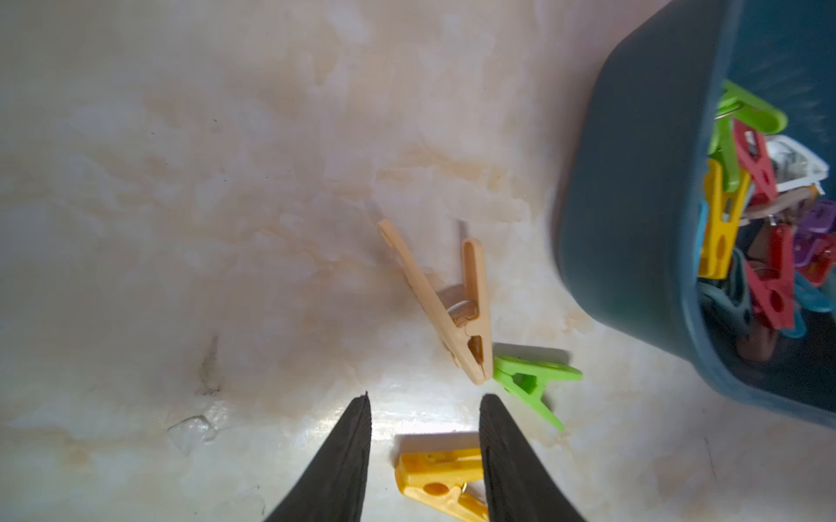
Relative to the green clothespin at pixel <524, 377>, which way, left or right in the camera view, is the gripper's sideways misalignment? left
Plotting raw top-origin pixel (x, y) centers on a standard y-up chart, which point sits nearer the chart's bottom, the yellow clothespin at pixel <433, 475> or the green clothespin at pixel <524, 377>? the green clothespin
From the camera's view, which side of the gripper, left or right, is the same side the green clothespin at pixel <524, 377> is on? right
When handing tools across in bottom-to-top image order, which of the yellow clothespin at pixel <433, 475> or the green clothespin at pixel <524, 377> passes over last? the green clothespin
